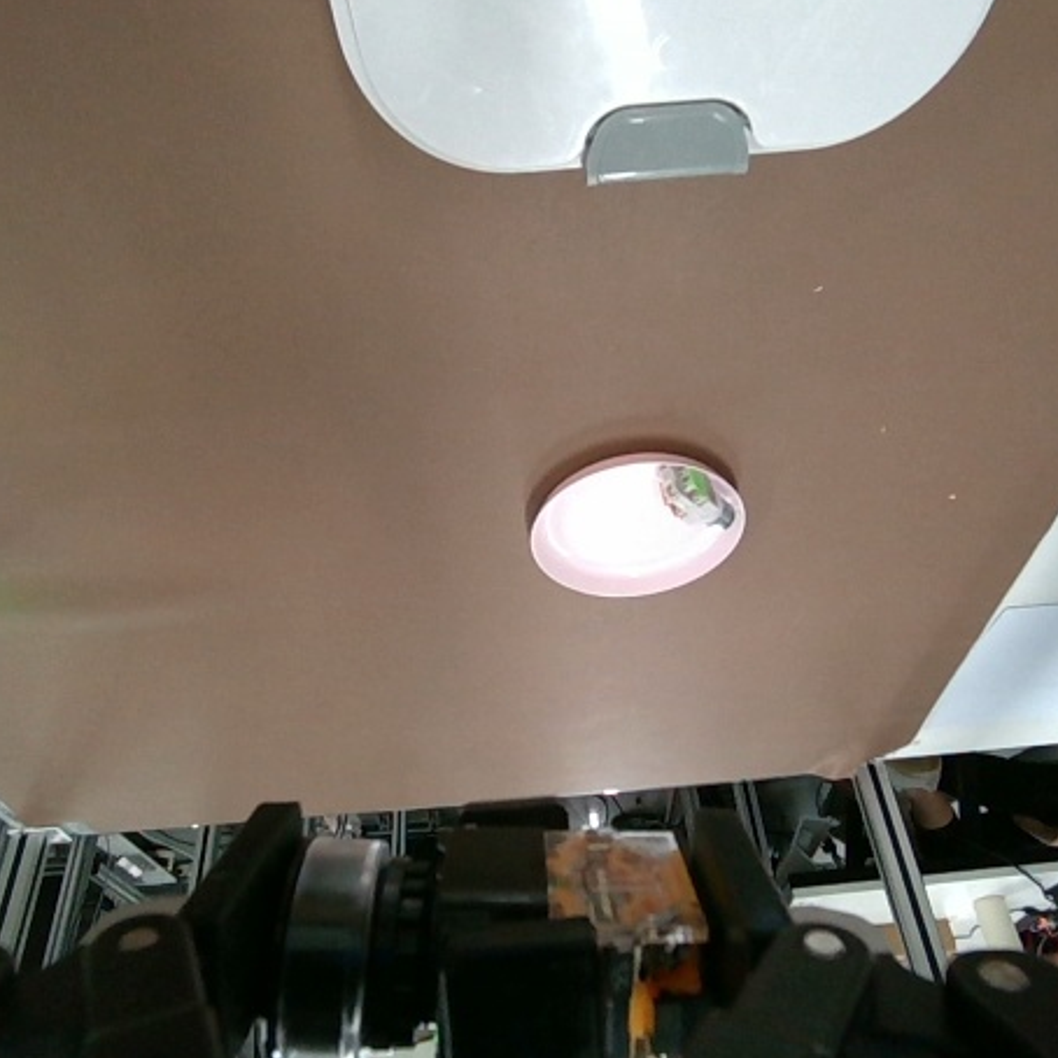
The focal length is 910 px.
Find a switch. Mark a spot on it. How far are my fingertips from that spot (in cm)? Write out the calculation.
Where the fingertips would meet: at (498, 873), depth: about 16.4 cm
Switch: at (623, 884), depth: about 14.0 cm
Forward = object depth - fingertip depth = 14.0 - 16.4 = -2.4 cm
Right of the fingertips: about 2.1 cm
Down from the fingertips: about -0.7 cm
Distance = sqrt(forward^2 + right^2 + down^2) = sqrt((-2.4)^2 + 2.1^2 + (-0.7)^2) = 3.3 cm
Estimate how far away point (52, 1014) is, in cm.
10.4
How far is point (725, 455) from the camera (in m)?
0.725
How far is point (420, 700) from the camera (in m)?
1.007
